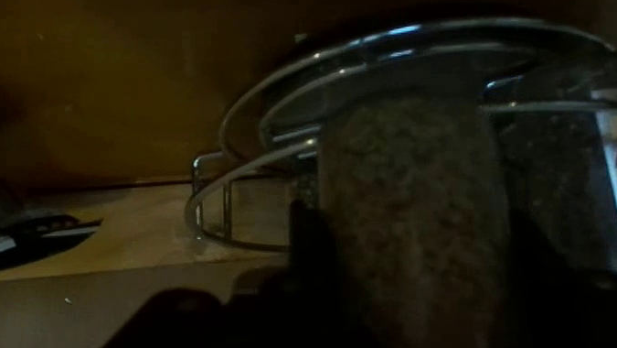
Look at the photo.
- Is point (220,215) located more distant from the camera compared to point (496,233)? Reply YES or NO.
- YES
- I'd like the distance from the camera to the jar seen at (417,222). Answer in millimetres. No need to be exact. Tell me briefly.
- It's about 143 millimeters away.
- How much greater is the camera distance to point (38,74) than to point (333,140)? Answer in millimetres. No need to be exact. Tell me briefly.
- 66 millimeters, approximately.
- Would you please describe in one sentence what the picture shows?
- A dark close-up shows a speckled container between black gripper fingers, next to a round shiny wire rack that holds another dark container.
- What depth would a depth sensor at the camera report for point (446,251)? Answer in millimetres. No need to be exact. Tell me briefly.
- I'd say 141 millimeters.
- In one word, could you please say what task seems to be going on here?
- Grasping
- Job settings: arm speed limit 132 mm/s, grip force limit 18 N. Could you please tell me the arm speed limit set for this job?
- 132 mm/s
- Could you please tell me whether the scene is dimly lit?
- Yes, it is.
